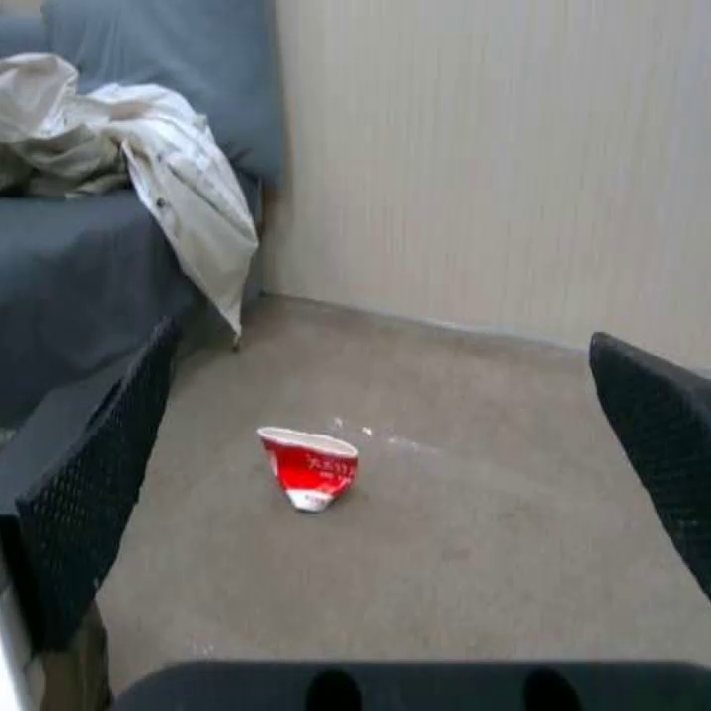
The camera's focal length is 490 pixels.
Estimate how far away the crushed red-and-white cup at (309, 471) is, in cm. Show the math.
True size ≈ 12.7 cm
Endpoints: (272, 466), (354, 479)
Size in the image = √((354 - 272)² + (479 - 466)²) = 83 px
Depth = focal length × true size / size in the image = 490 × 12.7 / 83 = 75.0 cm
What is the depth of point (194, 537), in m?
0.680
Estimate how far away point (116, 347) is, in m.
0.840
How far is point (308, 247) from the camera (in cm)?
128.9
